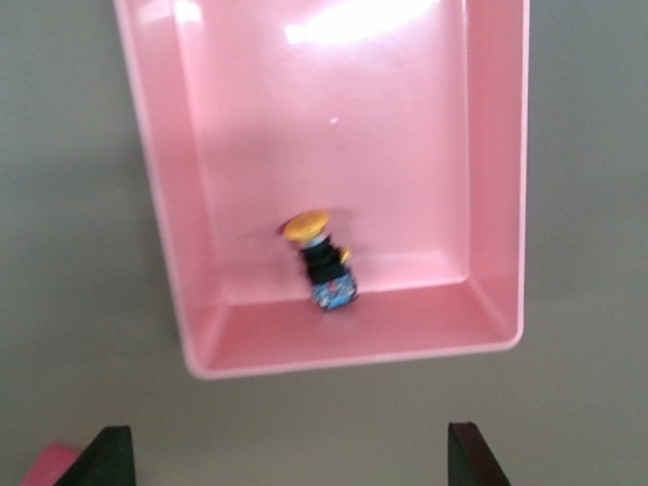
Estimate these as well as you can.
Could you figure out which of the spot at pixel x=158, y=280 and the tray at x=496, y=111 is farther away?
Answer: I think the spot at pixel x=158, y=280.
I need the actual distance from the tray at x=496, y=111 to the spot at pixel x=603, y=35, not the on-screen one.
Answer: approx 0.124 m
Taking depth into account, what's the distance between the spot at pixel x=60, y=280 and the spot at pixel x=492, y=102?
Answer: My estimate is 0.385 m.
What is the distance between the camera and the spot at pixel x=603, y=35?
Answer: The spot at pixel x=603, y=35 sits about 0.407 m away.
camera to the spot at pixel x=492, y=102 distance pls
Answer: About 0.375 m.
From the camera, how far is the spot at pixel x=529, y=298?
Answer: Looks like 0.481 m.
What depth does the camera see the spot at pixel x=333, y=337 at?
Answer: Close to 0.417 m.
